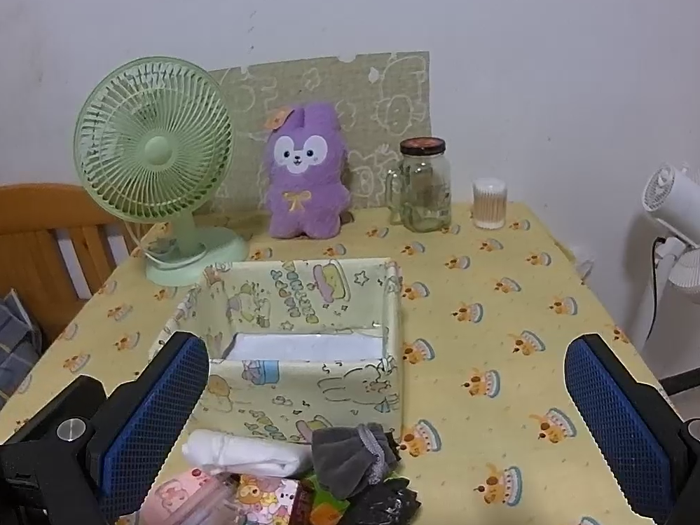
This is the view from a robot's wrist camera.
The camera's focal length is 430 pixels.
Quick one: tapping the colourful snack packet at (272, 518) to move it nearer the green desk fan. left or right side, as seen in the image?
right
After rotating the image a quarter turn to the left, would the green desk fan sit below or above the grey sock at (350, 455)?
below
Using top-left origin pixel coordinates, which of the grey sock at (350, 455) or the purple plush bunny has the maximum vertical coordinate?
the grey sock
